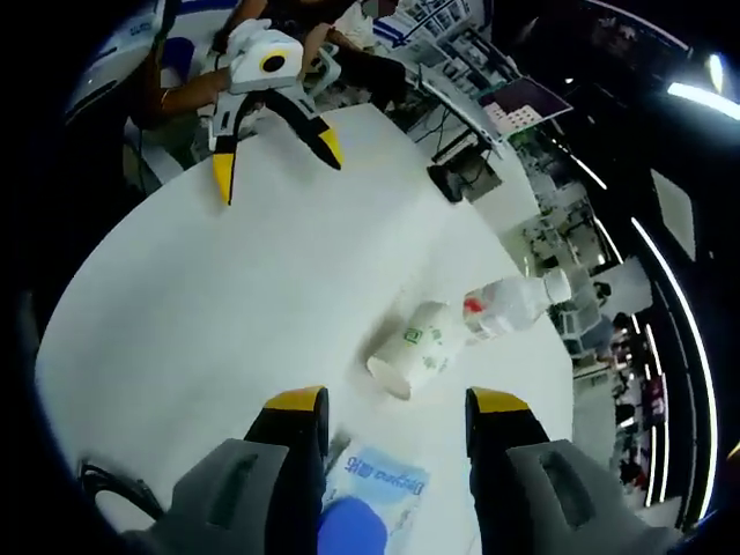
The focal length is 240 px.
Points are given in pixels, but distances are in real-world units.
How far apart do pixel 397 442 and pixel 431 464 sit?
6.4 cm

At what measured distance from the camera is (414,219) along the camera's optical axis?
15.51 inches

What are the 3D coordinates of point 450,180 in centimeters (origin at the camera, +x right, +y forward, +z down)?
(12.3, 49.7, -22.1)

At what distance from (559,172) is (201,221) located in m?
5.39

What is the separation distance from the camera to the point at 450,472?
0.785ft

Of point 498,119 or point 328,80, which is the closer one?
point 498,119

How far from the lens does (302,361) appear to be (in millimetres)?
198

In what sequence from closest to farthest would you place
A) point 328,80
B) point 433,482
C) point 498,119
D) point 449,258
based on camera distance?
point 433,482
point 449,258
point 498,119
point 328,80

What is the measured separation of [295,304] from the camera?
21.4 cm

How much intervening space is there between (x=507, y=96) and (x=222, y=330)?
85.2cm

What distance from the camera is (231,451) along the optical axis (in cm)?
4.9

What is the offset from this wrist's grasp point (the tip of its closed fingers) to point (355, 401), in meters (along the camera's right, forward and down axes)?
(-0.048, 0.085, 0.059)

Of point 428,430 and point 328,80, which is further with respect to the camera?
point 328,80

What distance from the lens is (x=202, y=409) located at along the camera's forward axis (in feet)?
0.41

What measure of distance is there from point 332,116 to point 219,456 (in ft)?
1.61

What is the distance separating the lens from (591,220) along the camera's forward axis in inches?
138.53

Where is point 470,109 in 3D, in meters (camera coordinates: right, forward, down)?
(0.211, 0.537, -0.481)

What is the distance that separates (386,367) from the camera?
0.20 meters

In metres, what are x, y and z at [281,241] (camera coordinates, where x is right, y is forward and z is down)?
(-0.114, 0.228, -0.042)

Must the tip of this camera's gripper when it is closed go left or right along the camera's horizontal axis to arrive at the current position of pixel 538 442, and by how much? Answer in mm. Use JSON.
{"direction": "right", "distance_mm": 38}

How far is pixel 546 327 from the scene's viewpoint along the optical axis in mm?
666

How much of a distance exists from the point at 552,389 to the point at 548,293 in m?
0.56

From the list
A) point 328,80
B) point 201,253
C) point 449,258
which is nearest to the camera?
point 201,253

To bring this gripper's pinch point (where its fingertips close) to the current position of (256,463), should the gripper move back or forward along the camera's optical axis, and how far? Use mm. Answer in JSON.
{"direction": "back", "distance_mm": 80}

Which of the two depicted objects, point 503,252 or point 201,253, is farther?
point 503,252

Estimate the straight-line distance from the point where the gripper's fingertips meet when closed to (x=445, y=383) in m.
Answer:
0.19

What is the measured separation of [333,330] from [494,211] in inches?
80.99
